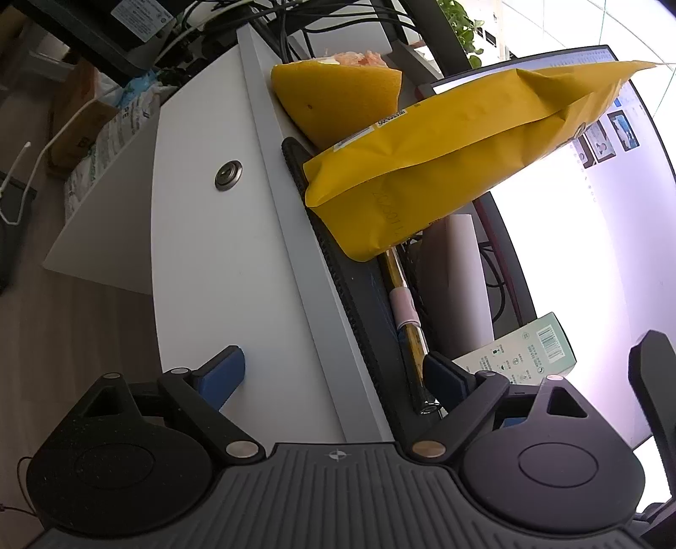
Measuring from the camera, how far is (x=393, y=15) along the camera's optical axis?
28.8 centimetres

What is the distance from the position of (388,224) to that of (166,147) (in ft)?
0.717

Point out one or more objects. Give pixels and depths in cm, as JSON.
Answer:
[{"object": "white paper roll", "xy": [451, 278], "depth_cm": 26.2}, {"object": "cut yellow fruit", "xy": [338, 96], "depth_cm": 15.3}, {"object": "round lock", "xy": [228, 174], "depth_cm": 18.0}]

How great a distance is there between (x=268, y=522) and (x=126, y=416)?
0.161 ft

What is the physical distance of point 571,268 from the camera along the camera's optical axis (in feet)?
0.926

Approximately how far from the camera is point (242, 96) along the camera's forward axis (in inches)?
7.92

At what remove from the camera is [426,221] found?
0.150 m

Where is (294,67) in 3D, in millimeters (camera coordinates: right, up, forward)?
(-25, 126, 152)

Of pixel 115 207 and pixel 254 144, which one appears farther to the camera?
pixel 115 207

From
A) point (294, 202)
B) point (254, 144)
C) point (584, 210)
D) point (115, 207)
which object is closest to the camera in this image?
point (294, 202)

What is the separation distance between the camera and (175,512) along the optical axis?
38 mm

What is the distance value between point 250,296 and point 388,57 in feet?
2.602

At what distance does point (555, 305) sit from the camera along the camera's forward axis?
0.951 ft

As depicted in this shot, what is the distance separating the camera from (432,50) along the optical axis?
30.6 centimetres

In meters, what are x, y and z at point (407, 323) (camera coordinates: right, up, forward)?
(0.043, -0.024, 0.187)

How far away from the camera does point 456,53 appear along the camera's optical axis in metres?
0.299

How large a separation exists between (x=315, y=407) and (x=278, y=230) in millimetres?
87

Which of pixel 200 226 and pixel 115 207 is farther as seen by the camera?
pixel 115 207
